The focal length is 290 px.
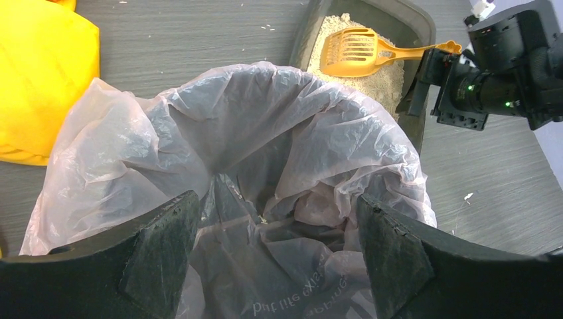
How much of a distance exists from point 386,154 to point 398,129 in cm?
2.4

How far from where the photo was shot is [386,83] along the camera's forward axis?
574mm

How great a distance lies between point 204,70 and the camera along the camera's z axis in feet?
1.622

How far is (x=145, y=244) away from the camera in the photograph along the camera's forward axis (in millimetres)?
90

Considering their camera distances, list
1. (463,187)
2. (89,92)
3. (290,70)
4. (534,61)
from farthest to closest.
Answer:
(463,187) > (534,61) > (290,70) > (89,92)

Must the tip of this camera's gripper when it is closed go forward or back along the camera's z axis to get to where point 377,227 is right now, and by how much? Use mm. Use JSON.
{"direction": "back", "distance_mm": 35}

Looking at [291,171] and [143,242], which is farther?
[291,171]

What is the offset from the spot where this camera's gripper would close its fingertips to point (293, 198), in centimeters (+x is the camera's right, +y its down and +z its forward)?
(1.6, 2.5, 18.1)

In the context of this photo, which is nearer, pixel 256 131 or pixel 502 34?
pixel 256 131

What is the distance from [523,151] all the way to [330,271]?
656 mm

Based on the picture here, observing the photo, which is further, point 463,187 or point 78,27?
point 463,187

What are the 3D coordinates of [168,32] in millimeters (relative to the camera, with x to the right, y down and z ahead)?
(-197, -225, 497)

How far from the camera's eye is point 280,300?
302mm

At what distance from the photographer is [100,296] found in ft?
0.224

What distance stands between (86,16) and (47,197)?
1.458 ft

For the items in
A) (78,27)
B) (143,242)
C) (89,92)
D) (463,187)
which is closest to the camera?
(143,242)

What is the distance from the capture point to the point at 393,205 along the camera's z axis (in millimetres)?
233

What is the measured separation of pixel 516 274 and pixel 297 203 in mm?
297

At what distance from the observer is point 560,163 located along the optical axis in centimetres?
66.4

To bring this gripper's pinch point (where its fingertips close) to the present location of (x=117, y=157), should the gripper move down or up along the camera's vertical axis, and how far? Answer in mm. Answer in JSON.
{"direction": "up", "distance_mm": 20}

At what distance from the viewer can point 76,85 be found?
0.383m

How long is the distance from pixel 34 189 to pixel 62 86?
0.140 m

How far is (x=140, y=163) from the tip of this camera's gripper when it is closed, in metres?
0.087

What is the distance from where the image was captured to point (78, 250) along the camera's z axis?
2.86 inches

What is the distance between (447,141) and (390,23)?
26.9cm

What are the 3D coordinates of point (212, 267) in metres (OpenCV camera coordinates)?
(-0.084, 0.129, 0.349)

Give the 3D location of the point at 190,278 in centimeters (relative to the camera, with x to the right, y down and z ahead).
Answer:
(-7.8, 10.1, 24.7)
